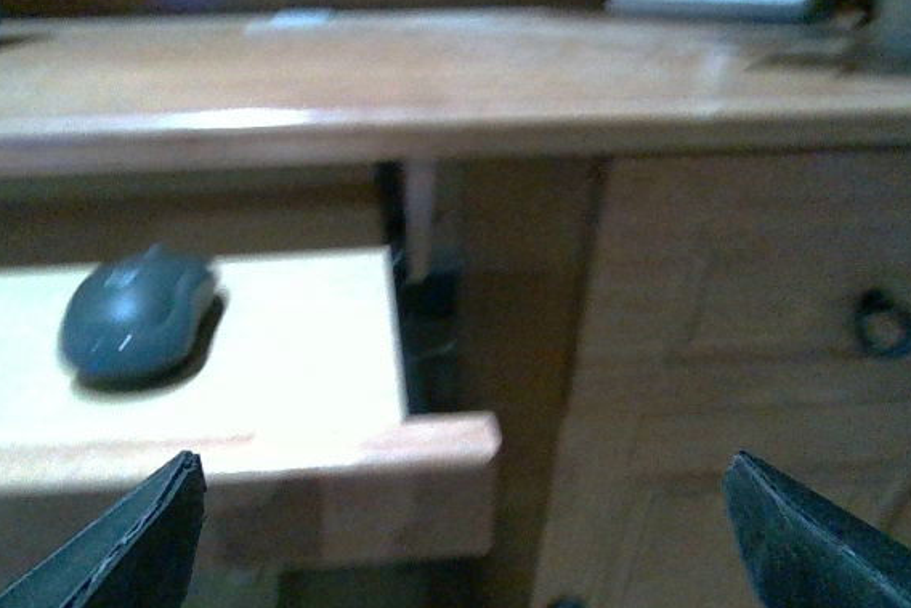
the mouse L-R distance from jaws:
118 mm to the left.
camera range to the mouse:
257 mm.
